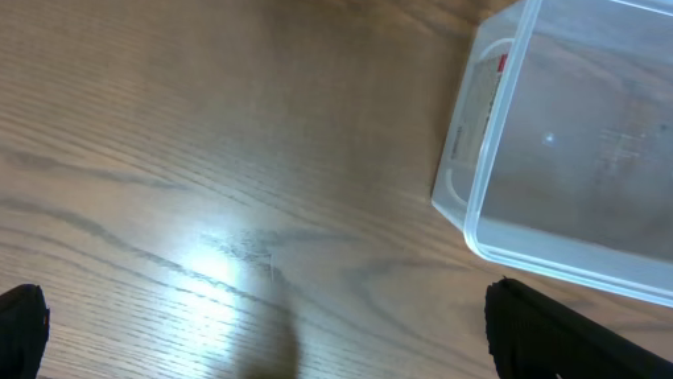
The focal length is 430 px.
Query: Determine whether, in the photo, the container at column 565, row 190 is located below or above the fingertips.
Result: Above.
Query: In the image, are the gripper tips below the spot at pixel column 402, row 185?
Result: Yep.
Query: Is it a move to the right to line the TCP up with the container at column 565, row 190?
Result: Yep.
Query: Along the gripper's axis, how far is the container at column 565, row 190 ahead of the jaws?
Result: Approx. 0.242 metres.
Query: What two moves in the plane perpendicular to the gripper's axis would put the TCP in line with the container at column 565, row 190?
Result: Right 0.245 metres; down 0.120 metres.
